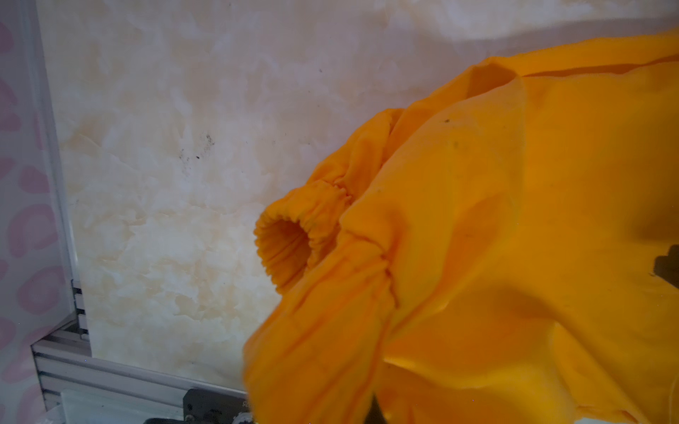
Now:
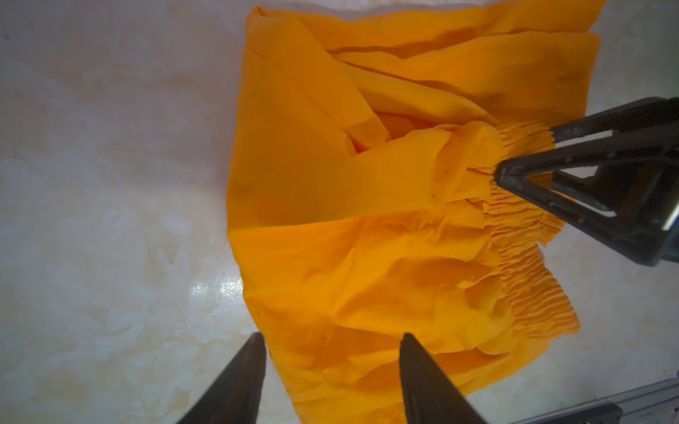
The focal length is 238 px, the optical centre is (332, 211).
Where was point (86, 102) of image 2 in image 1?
[352, 107]
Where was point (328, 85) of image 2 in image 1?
[552, 89]
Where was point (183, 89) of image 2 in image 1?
[413, 96]
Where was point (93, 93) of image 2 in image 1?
[357, 101]
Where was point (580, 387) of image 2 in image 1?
out of view
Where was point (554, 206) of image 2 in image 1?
moved
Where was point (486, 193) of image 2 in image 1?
out of view
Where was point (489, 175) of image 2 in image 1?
out of view
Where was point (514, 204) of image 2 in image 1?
out of view
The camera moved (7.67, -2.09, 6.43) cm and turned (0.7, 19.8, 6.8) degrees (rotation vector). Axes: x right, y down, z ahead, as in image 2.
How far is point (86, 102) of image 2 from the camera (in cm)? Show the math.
Same point in image 1: (352, 107)
Lens distortion: small
With the camera's turn undone = (352, 107) rotated by (-0.7, -19.8, -6.8) degrees = (256, 110)
Shift in x = 256 - 86 = 170 px
Pixels from centre = 256 - 332 = -76 px
Depth = (focal length * move right - pixels from centre * move ahead) / shift = (238 * 7.67 - (-76) * 6.43) / 170 = (1825.46 - (-488.68)) / 170 = 2314.14 / 170 = 13.6 cm
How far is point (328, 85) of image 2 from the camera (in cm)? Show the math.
Same point in image 1: (552, 89)
Lens distortion: small, but non-square pixels can throw off triangulation
Depth by eye: about 13.3 cm
